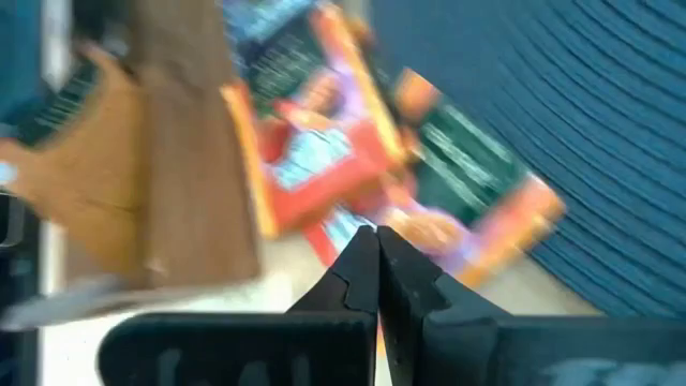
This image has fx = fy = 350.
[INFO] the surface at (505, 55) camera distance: 0.112 m.
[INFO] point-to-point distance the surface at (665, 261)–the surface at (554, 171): 0.033 m.
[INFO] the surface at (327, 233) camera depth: 0.135 m.
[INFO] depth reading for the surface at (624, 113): 0.093 m.
